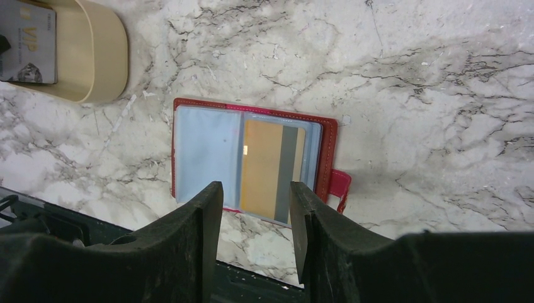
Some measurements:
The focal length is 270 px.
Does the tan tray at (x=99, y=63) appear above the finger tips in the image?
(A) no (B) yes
B
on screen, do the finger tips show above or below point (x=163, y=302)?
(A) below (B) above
B
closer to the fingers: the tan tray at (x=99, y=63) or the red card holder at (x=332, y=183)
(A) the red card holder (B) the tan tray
A
